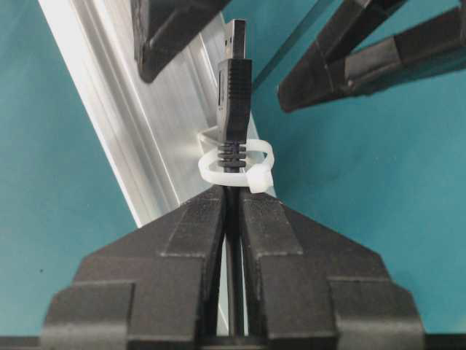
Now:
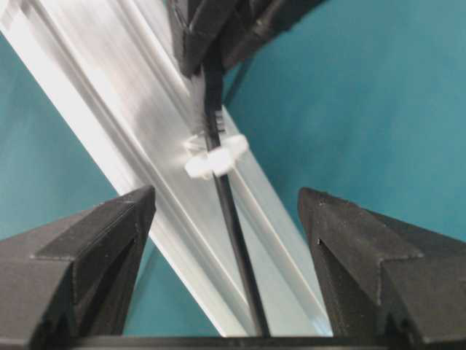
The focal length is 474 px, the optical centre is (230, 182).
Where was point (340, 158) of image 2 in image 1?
[352, 183]
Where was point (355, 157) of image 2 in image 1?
[368, 185]
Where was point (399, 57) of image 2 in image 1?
[440, 93]
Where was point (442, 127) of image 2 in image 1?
[461, 174]
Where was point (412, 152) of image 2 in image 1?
[425, 193]
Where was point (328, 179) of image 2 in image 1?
[334, 202]
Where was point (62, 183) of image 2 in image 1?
[53, 145]
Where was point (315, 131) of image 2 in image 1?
[335, 150]
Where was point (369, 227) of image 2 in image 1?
on the gripper
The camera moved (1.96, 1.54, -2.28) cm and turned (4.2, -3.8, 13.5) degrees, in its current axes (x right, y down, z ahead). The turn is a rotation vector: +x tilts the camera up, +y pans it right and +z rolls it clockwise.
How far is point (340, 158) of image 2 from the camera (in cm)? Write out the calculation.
Same point in image 1: (352, 183)
Lens distortion: small
With the camera's turn undone = (352, 183) rotated by (-4.2, 3.8, -13.5) degrees = (387, 185)
Parallax in x = 387 - 340 = 47 px
Pixels from centre = 387 - 230 = 157 px
Depth = (focal length * move right - pixels from centre * move ahead) / parallax = (474 * 1.96 - 157 * (-2.28)) / 47 = (929.04 - (-357.96)) / 47 = 1287 / 47 = 27.4 cm
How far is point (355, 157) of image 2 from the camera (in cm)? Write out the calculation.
Same point in image 1: (368, 185)
Lens distortion: small
With the camera's turn undone = (368, 185) rotated by (-4.2, 3.8, -13.5) degrees = (404, 183)
Parallax in x = 404 - 355 = 49 px
Pixels from centre = 404 - 230 = 174 px
Depth = (focal length * move right - pixels from centre * move ahead) / parallax = (474 * 1.96 - 174 * (-2.28)) / 49 = (929.04 - (-396.72)) / 49 = 1325.76 / 49 = 27.1 cm
